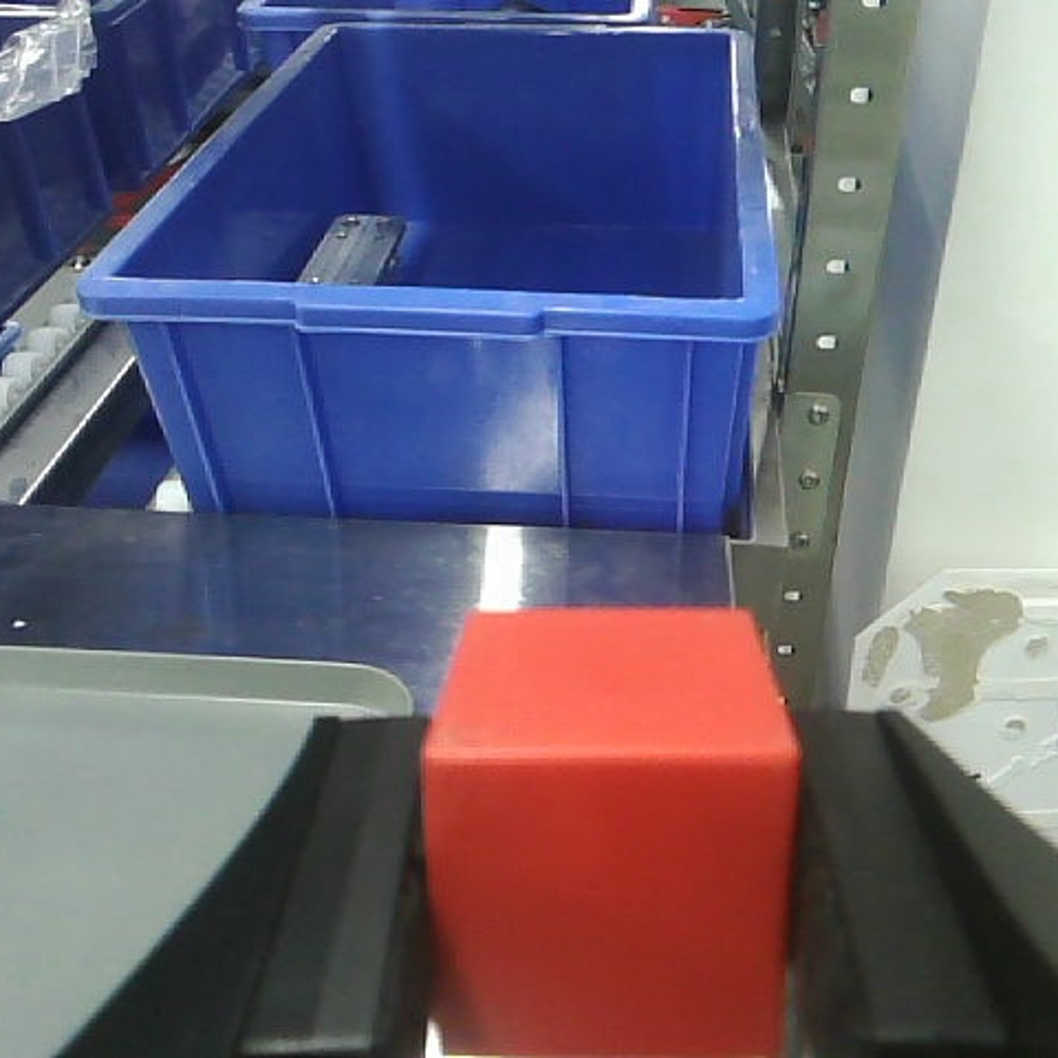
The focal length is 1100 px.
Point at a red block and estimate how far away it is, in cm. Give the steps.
Pixel: (613, 748)
Edges: (426, 833), (792, 833)
Size in the image = 792 - 426 = 366 px
True size ≈ 3.1 cm
Distance = focal length · true size / size in the image = 1100 · 3.1 / 366 = 9.3 cm
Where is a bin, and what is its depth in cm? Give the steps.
Pixel: (545, 362)
Edges: (98, 258), (777, 283)
Size in the image = √((777 - 98)² + (283 - 258)²) = 679 px
True size ≈ 34.3 cm
Distance = focal length · true size / size in the image = 1100 · 34.3 / 679 = 55.6 cm
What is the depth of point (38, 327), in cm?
86.0
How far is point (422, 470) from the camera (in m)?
0.605
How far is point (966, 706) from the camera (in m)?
0.899
